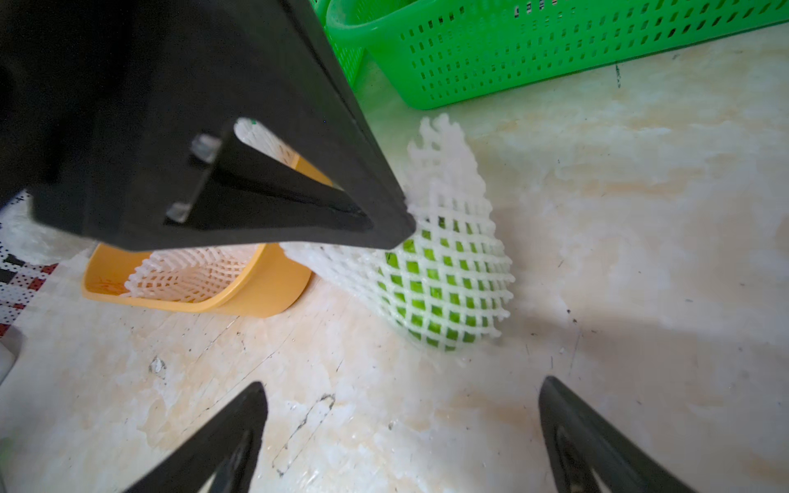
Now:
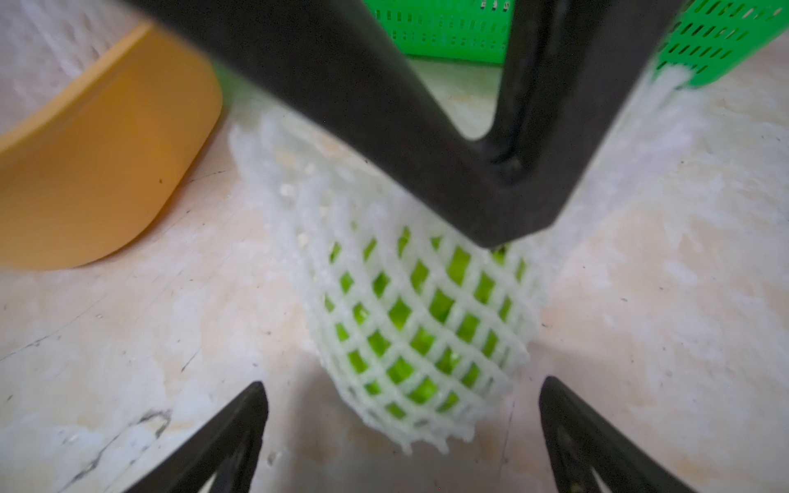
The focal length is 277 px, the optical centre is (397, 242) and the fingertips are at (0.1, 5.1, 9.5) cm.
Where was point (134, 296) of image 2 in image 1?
[307, 327]
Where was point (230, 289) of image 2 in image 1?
[354, 318]
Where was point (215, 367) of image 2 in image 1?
[353, 368]
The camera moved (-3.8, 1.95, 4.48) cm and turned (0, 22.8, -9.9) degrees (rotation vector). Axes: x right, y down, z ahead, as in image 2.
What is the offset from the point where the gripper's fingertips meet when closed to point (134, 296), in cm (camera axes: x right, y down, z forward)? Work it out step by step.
In image 1: (307, 327)
Lens distortion: small, but non-square pixels can throw off triangulation
Estimated depth: about 13.0 cm
Right of the camera = (x - centre x) * depth / focal length = (134 - 397) * 13.0 / 277 = -12.3 cm
Down from the camera = (y - centre y) * depth / focal length = (296 - 242) * 13.0 / 277 = 2.5 cm
From the fingertips = (right, down, depth) - fingertips = (-12.3, 2.5, 13.0) - (0.1, 5.1, 9.5) = (-12.4, -2.6, 3.5) cm
Is that point where the fingertips would close? no
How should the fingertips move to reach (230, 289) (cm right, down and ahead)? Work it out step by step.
In image 1: (354, 318)
Lens distortion: small, but non-square pixels can throw off triangulation
Estimated depth: about 13.3 cm
Right of the camera: about -8.0 cm
Down from the camera: about 2.1 cm
From the fingertips = (right, down, depth) - fingertips = (-8.0, 2.1, 13.3) - (0.1, 5.1, 9.5) = (-8.1, -3.0, 3.8) cm
Is that point where the fingertips would close? no
